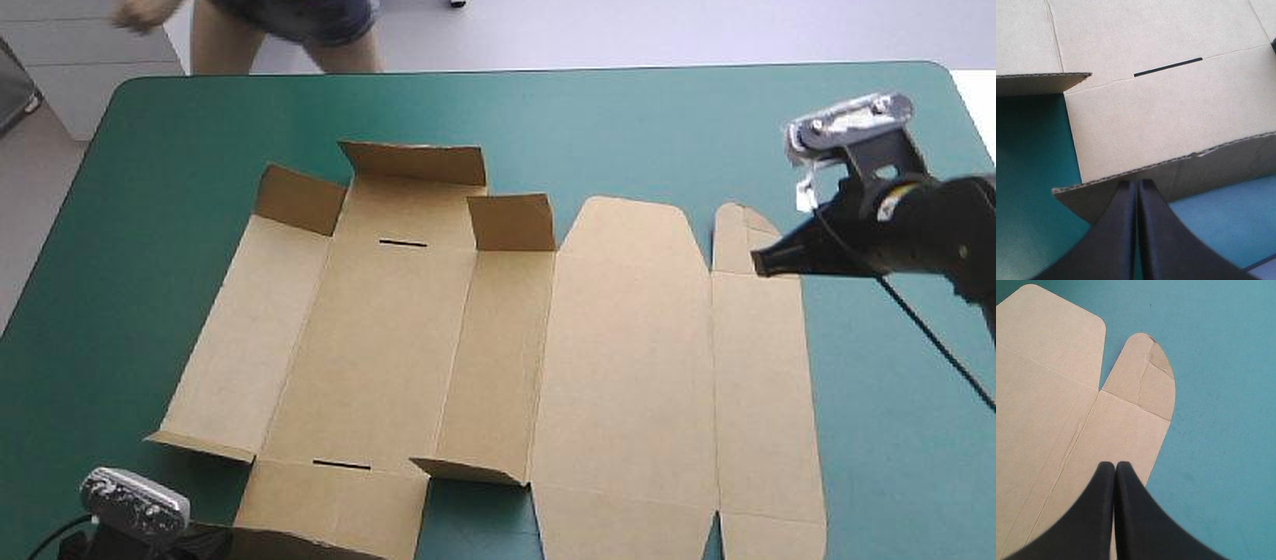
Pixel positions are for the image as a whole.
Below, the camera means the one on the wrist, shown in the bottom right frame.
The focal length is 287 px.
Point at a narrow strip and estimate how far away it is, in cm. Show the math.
Location: (1123, 432)
Edge pixels: (1080, 434), (1152, 469)
Size in pixels = √((1152 − 1080)² + (469 − 434)²) = 80 px
Physical size ≈ 9.7 cm
Depth = focal length × physical size ÷ size in pixels = 287 × 9.7 ÷ 80 = 34.8 cm
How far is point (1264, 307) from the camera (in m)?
0.422
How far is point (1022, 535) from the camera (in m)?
0.321
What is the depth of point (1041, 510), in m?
0.330
